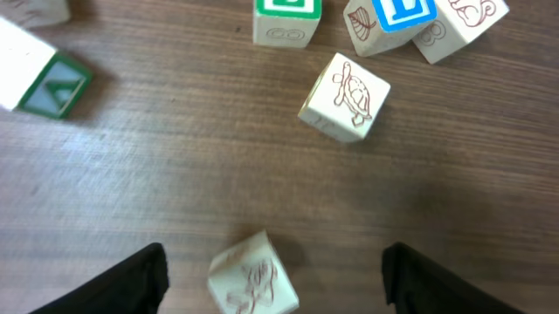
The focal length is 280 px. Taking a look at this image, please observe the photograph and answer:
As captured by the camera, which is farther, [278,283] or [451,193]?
[451,193]

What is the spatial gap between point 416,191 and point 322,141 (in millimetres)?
63

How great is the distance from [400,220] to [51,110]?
0.19 meters

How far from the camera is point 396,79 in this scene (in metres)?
0.17

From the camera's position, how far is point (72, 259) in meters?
0.14

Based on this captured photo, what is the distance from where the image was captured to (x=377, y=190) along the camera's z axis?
0.534 feet

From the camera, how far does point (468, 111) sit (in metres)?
0.17

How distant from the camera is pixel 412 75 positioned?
0.17 meters

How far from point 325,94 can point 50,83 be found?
0.408ft

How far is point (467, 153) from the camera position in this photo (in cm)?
17.1

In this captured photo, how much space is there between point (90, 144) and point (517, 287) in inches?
10.14

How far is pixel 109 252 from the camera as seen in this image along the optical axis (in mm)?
144

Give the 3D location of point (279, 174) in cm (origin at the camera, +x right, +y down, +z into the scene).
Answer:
(-0.1, 0.9, 15.7)

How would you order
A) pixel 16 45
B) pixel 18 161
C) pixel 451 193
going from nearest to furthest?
pixel 16 45 < pixel 18 161 < pixel 451 193

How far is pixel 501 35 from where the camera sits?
0.18 meters

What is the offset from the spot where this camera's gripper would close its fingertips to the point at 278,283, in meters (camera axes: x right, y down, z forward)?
(0.000, 0.021, 0.028)

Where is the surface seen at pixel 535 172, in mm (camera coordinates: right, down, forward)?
(160, 9, 176)

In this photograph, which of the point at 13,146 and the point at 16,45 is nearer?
the point at 16,45

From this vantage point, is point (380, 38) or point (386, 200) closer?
point (380, 38)

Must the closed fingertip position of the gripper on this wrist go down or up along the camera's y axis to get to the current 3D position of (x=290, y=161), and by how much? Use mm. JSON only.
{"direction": "up", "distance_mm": 31}

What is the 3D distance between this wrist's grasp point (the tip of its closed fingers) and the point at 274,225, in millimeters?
60

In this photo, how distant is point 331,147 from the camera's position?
0.529 feet

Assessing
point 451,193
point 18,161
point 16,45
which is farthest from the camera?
point 451,193

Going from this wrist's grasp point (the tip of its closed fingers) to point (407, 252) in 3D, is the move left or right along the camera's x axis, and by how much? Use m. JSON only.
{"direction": "right", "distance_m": 0.039}

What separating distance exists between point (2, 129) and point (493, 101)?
10.85 inches

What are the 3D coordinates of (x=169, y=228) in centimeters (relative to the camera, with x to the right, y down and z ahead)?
(-5.9, 3.7, 14.8)

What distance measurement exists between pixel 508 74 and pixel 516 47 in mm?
19
